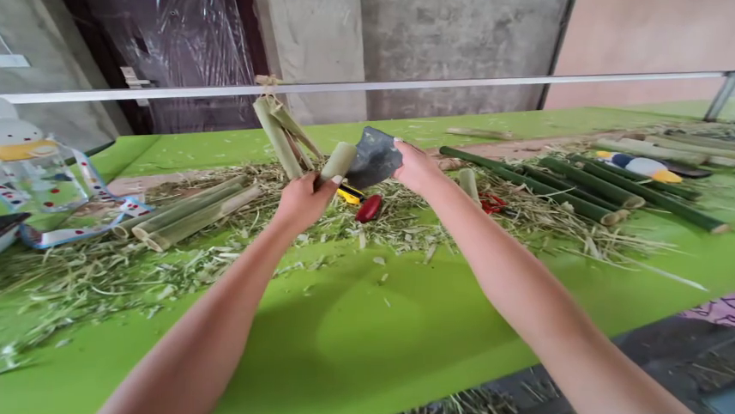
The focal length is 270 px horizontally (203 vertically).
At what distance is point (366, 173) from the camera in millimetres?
430

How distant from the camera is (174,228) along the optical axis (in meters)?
0.431

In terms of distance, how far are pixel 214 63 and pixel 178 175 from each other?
160.3 cm

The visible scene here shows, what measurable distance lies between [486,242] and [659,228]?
34.0cm

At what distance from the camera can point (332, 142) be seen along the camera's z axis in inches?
39.59

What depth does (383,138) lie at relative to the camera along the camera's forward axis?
431mm

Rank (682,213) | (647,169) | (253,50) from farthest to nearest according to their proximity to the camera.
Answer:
1. (253,50)
2. (647,169)
3. (682,213)

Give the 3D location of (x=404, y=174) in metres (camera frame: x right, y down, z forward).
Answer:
(0.055, -0.064, 0.392)

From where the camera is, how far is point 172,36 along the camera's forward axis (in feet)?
4.859

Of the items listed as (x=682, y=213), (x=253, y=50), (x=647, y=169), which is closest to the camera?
(x=682, y=213)

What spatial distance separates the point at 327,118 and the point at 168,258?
1707mm

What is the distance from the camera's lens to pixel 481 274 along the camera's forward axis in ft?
1.033

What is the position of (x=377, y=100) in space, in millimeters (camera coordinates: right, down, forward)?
(86, -1219, 2177)

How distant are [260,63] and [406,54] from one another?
115.9cm

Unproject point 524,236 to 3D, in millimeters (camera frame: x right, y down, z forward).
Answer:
(235, 57, 420)

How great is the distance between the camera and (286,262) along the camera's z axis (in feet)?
1.299

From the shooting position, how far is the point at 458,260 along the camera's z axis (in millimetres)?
376

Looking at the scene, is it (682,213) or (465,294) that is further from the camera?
(682,213)

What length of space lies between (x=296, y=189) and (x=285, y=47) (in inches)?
64.13

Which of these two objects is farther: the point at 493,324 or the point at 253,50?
the point at 253,50

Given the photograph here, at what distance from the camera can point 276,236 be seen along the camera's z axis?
31.2 centimetres

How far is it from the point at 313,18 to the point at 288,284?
174.8cm
